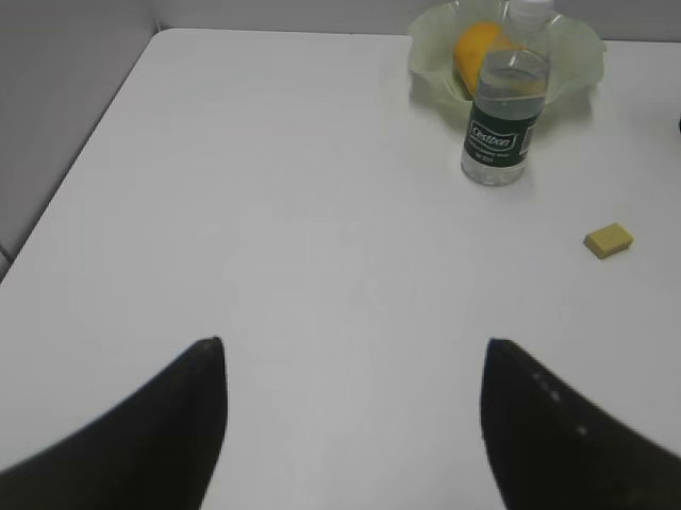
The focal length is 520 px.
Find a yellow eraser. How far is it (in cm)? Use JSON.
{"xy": [611, 239], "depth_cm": 43.4}
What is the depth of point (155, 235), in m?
0.459
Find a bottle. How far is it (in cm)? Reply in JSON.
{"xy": [507, 108], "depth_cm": 43.4}
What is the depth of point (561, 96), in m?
0.588
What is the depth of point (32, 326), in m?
0.398
